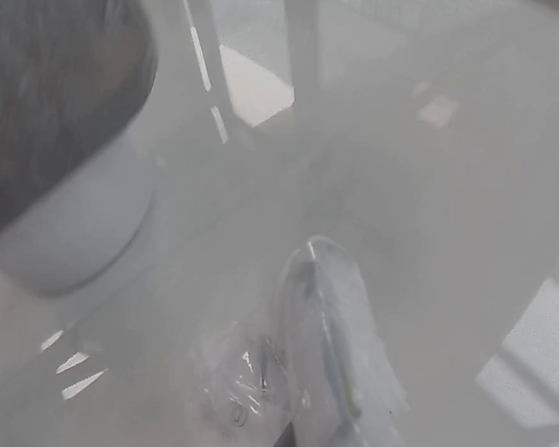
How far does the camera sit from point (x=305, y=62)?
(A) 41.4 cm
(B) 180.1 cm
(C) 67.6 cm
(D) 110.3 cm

(A)

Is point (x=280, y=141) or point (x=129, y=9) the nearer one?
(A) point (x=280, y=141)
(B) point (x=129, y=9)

(B)

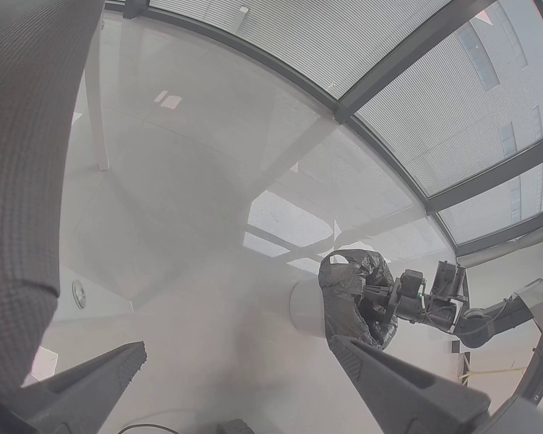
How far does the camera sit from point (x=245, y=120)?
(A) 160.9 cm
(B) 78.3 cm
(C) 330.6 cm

(B)

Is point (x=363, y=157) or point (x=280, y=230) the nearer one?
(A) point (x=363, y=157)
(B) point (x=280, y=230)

(B)

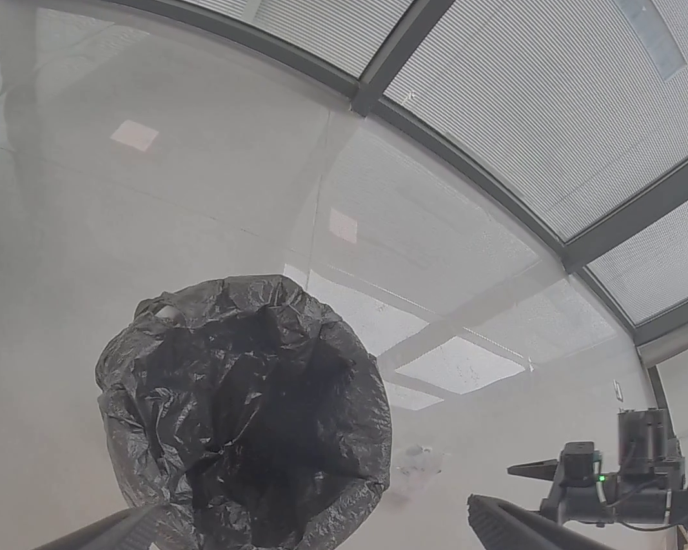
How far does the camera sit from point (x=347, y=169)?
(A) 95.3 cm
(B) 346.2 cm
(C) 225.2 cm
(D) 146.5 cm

(A)

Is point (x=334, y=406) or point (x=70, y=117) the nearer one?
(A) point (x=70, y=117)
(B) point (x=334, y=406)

(B)

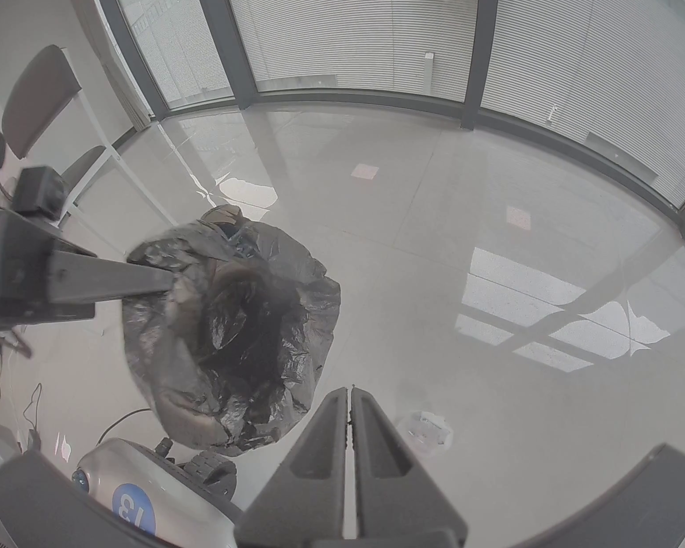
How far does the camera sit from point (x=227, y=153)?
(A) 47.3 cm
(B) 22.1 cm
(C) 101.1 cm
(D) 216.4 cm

(C)

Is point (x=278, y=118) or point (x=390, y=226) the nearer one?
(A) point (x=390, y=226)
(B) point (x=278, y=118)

(A)

